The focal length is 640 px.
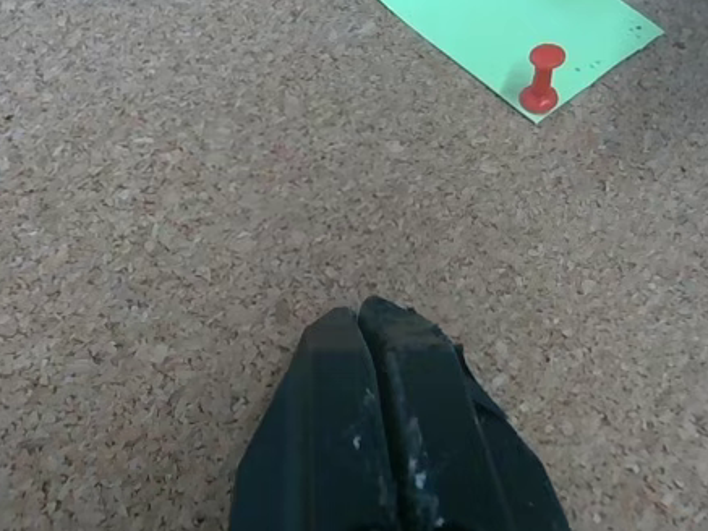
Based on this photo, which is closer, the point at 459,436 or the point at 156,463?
the point at 459,436

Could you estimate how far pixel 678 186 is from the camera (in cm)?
13.4

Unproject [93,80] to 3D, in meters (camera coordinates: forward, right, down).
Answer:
(0.127, -0.054, -0.038)

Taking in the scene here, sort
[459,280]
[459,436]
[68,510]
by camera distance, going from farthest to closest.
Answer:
[459,280] > [68,510] > [459,436]

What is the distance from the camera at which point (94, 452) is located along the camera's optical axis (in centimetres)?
9.1

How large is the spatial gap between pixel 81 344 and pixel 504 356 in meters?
0.069

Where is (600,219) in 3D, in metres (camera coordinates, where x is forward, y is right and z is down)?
(0.126, 0.047, -0.009)

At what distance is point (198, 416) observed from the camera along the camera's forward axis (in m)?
0.096

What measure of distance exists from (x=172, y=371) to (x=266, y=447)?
0.119 ft

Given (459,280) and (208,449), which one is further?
(459,280)

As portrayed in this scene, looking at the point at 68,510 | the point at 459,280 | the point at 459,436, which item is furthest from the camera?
the point at 459,280

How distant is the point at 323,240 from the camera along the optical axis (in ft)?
0.377

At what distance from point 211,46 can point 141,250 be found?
2.10 inches

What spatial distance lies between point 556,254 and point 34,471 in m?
0.095

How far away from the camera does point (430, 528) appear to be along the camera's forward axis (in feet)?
0.185

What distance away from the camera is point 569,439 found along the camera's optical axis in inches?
4.02

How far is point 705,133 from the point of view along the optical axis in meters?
0.143

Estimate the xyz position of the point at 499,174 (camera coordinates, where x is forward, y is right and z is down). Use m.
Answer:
(0.129, 0.029, -0.018)

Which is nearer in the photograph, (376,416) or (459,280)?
(376,416)

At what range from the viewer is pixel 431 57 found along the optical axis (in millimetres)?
145

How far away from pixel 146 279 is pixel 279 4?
7.7cm

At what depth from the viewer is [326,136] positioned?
128mm

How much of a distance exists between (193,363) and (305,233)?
1.22 inches
